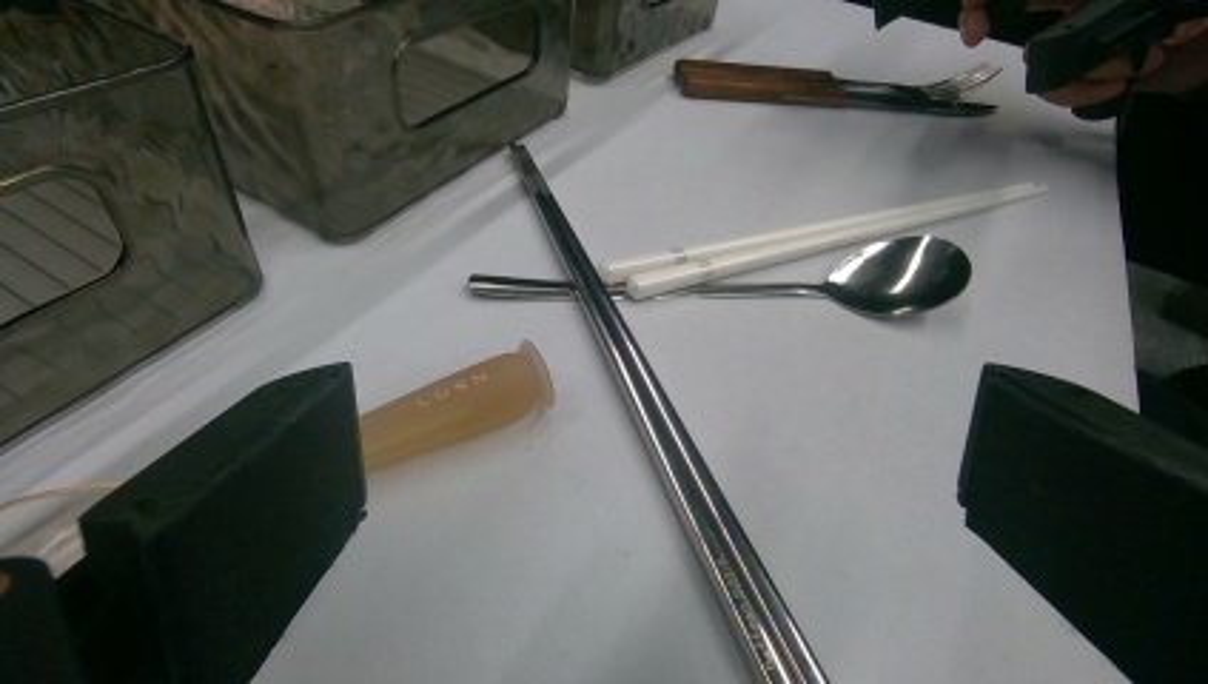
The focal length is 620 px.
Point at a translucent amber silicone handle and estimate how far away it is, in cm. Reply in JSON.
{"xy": [497, 391], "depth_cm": 17.3}
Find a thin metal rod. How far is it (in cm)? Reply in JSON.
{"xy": [739, 591], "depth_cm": 15.5}
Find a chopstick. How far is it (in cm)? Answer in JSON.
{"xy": [668, 269], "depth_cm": 22.9}
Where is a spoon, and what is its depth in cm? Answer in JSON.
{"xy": [907, 272], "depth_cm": 22.8}
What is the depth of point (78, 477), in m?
0.155
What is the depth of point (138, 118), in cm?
14.7
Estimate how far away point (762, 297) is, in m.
0.236
